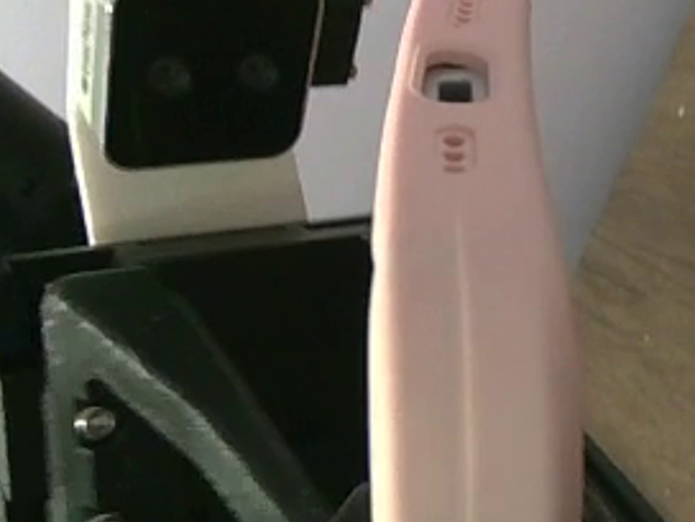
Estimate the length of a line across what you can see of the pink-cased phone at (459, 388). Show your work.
True size ≈ 1.5 cm
Opposite edges: (371, 388), (578, 388)
Apparent size = 578 - 371 = 207 px
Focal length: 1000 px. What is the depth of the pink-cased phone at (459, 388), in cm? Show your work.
Depth = focal length × true size / apparent size = 1000 × 1.5 / 207 = 7.2 cm
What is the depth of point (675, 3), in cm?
75.9
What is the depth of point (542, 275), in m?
0.08
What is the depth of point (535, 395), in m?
0.07
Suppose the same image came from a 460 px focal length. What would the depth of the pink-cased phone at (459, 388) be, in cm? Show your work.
Depth = focal length × true size / apparent size = 460 × 1.5 / 207 = 3.3 cm
